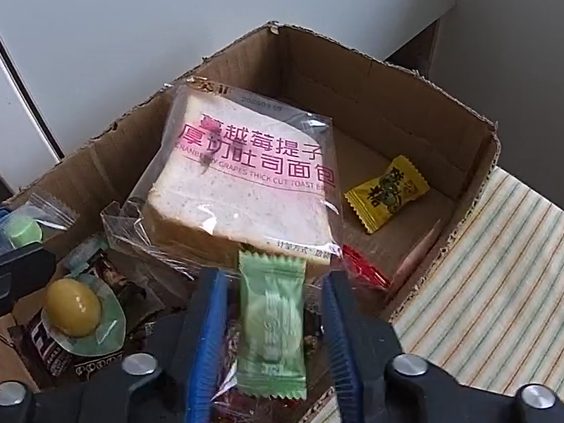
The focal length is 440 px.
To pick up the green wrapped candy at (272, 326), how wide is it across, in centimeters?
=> Around 1.8 cm.
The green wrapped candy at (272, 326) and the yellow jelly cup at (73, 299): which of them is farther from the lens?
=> The yellow jelly cup.
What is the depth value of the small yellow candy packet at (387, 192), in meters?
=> Around 0.242 m.
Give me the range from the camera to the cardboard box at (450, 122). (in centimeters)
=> Around 22.5 cm.
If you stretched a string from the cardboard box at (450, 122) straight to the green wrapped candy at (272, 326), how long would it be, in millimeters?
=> Around 163 mm.
